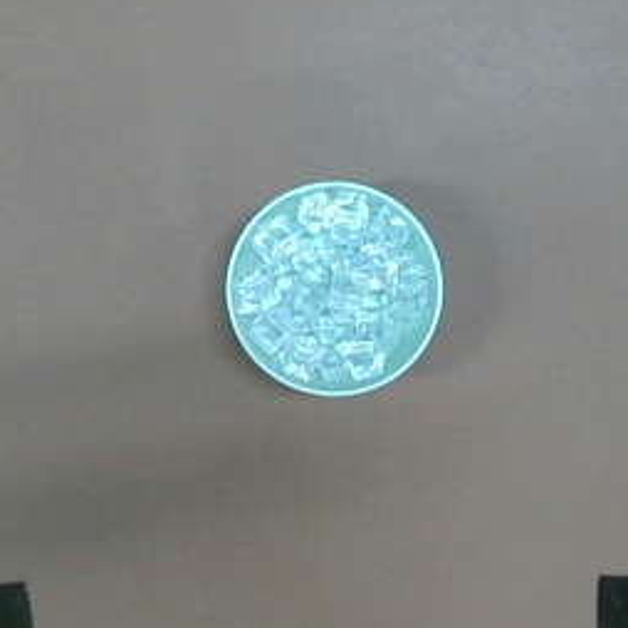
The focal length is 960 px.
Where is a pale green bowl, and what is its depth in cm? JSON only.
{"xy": [414, 342], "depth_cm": 60.2}
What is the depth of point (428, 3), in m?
0.631
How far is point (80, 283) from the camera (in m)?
0.643
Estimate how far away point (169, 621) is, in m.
0.664
